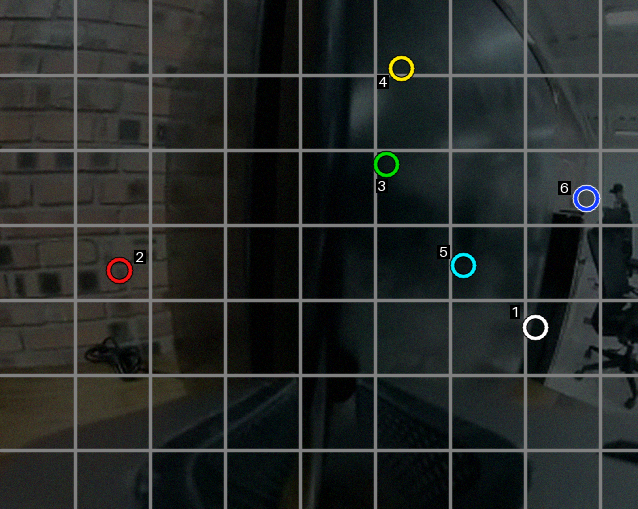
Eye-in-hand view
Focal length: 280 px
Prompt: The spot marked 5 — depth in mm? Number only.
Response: 137

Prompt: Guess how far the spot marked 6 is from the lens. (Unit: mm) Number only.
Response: 2990

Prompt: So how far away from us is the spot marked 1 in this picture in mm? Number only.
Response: 819

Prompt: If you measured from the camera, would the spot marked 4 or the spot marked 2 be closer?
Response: spot marked 4

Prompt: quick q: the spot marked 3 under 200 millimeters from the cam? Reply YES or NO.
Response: YES

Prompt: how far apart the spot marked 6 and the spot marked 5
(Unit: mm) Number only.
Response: 4644

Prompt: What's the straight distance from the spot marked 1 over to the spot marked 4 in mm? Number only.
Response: 1055

